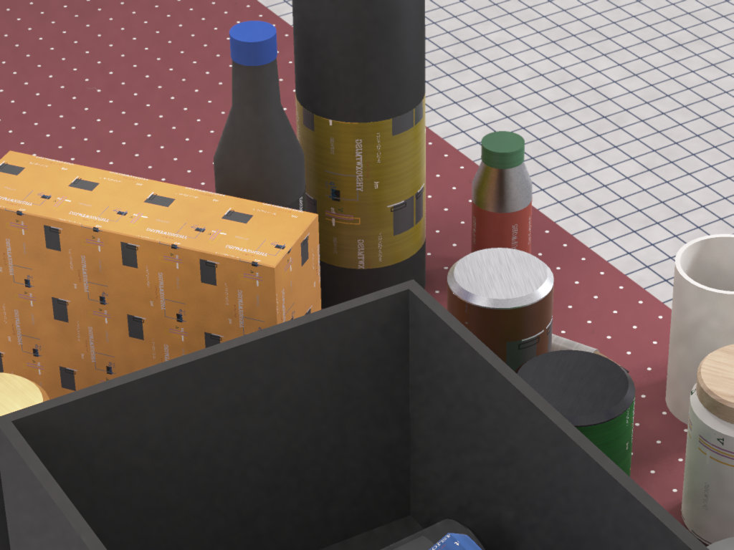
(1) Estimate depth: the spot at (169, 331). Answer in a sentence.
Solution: Seen from the camera, the spot at (169, 331) lies at a depth of 1.40 m.
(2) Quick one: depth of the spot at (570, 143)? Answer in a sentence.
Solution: Along the camera's viewing axis, the spot at (570, 143) is 3.58 m out.
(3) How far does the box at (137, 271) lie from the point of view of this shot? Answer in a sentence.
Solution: The range from the camera to the box at (137, 271) is 1.38 m.
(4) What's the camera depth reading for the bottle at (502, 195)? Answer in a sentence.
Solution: The bottle at (502, 195) sits 1.56 m from the camera.
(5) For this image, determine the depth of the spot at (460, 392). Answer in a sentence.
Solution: From where the picture was taken, the spot at (460, 392) is about 1.28 m away.
